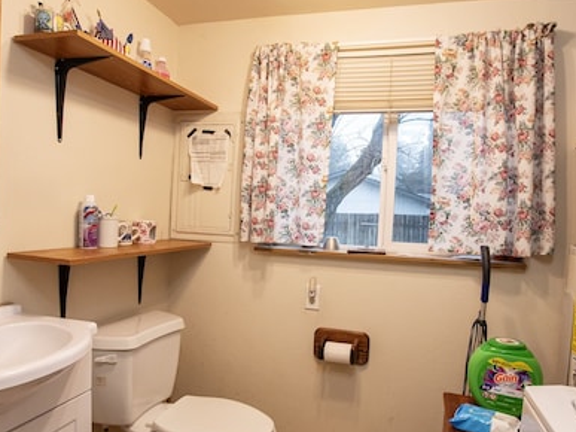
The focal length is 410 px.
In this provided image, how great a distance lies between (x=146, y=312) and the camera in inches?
84.6

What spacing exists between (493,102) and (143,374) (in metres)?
1.91

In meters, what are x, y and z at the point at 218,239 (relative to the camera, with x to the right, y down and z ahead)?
(-0.38, 0.13, 2.27)

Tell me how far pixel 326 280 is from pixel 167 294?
3.08ft

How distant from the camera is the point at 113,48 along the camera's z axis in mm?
1608

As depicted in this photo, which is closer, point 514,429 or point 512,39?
point 514,429

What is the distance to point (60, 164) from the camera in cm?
166

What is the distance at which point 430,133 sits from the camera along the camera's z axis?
2.03 m

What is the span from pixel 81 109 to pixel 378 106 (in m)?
1.34

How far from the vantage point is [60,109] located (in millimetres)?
1633

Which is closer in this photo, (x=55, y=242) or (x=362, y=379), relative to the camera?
(x=55, y=242)

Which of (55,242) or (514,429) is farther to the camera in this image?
(55,242)

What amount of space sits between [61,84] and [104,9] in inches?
18.2

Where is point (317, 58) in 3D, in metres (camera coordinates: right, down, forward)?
(0.15, -0.77, 2.07)

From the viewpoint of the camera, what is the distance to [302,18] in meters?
2.18

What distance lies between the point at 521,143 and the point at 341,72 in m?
0.91

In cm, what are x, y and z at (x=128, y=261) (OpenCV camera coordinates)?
(-79, 23, 205)

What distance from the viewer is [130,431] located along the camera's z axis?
1622 millimetres

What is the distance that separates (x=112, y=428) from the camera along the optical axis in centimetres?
192

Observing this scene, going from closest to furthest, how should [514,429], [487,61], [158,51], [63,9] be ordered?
[514,429] < [63,9] < [487,61] < [158,51]

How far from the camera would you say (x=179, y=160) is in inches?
93.2

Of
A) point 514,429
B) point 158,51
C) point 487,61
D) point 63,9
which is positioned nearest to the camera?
point 514,429

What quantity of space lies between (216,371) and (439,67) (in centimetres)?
192
